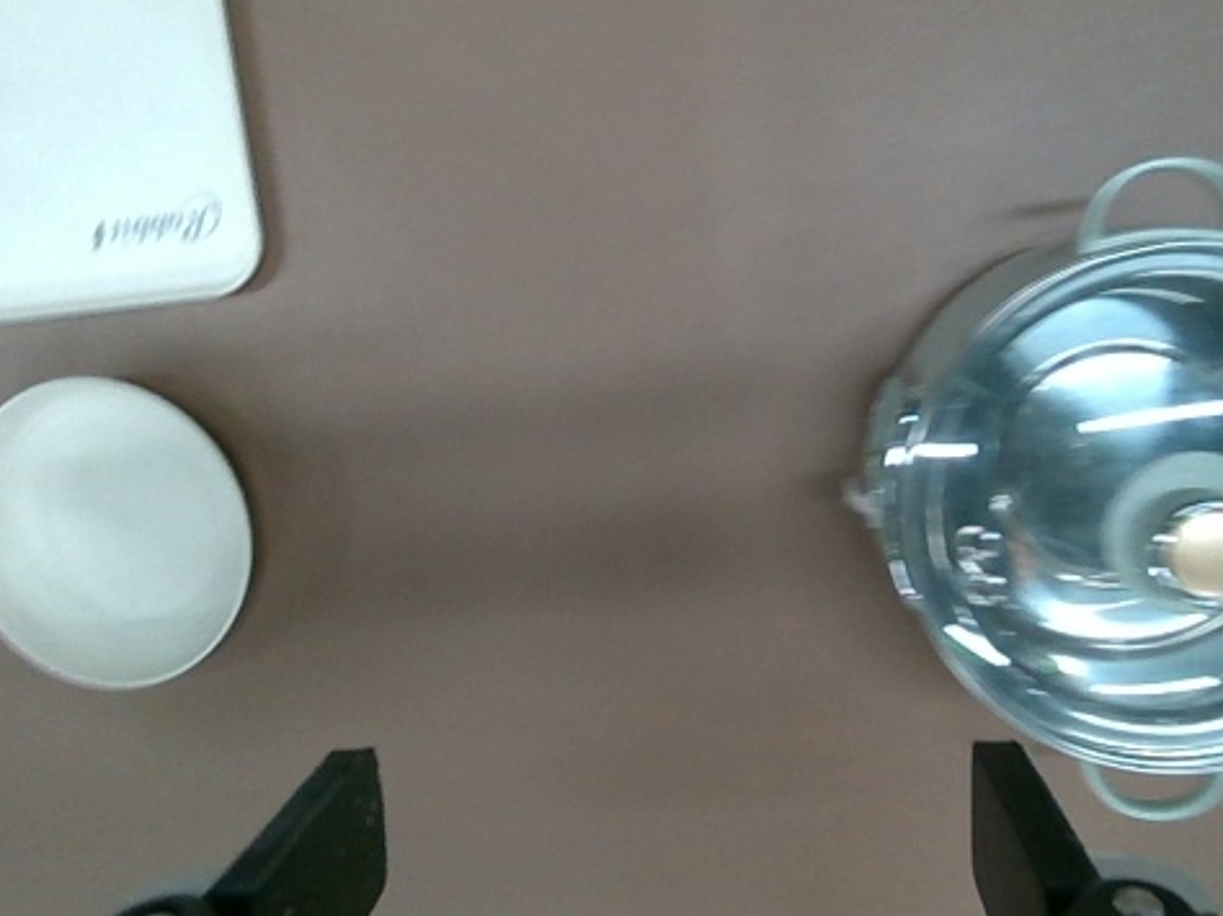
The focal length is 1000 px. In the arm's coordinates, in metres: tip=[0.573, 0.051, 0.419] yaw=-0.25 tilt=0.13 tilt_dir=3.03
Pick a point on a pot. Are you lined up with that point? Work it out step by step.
Pot: pixel (1185, 537)
Where the gripper would land: (816, 403)
Offset right in the picture ≈ 0.155 m
Offset up in the picture ≈ -0.028 m
Picture right, in the arm's axes = (cos(yaw), sin(yaw)) = (cos(-0.25), sin(-0.25)) = (0.969, -0.247)
Picture up, in the arm's axes = (-sin(yaw), cos(yaw)) = (0.247, 0.969)
Move = offset right × picture right + offset up × picture up = 0.155 × (0.969, -0.247) + (-0.028) × (0.247, 0.969) = (0.143, -0.065) m
Target = tip + move = (0.573, 0.051) + (0.143, -0.065) = (0.716, -0.014) m
Length of the move = √(0.143² + (-0.065)²) = 0.157 m
Lined up (within 0.02 m)? 0.157 ≥ 0.02, so no
